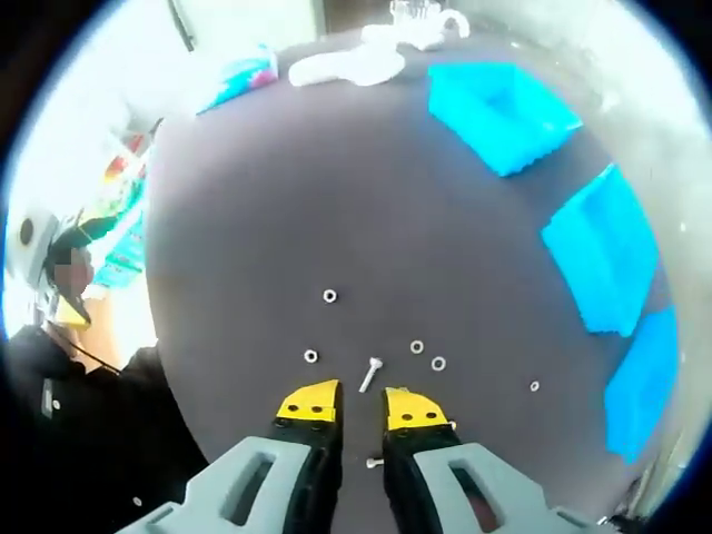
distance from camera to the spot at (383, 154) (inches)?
7.1 in
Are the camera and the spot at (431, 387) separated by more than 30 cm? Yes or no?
no
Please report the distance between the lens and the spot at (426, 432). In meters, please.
0.067 m
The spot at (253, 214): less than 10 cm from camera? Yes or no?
no
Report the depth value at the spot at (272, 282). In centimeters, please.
15.8 cm
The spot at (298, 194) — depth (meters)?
0.174 m
